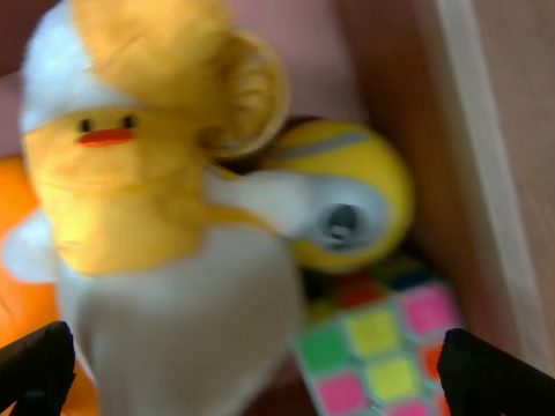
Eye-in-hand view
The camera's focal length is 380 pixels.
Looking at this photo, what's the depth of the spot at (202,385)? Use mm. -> 99 mm
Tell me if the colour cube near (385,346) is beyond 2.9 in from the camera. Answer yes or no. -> yes
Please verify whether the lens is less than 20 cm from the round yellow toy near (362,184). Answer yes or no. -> yes
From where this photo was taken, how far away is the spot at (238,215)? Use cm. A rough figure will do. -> 11 cm
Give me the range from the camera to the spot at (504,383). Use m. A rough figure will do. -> 0.07 m
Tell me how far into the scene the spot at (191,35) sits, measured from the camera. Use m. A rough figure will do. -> 0.10 m
